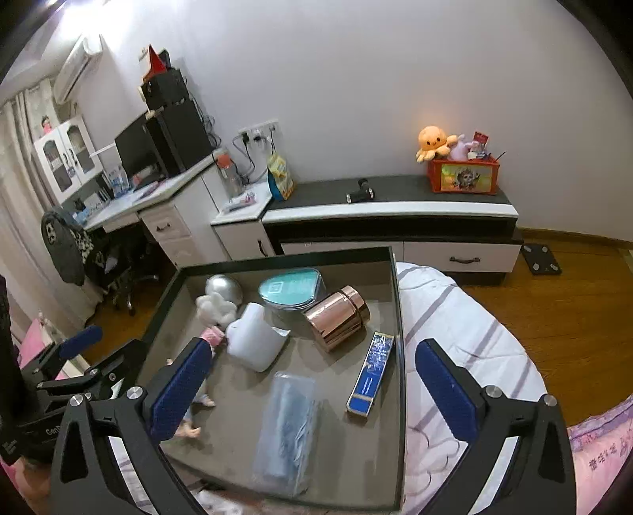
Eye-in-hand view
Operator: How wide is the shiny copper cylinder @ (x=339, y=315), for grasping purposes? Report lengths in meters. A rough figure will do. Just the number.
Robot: 0.05
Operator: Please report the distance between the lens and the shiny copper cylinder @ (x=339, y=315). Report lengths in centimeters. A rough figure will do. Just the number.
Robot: 21
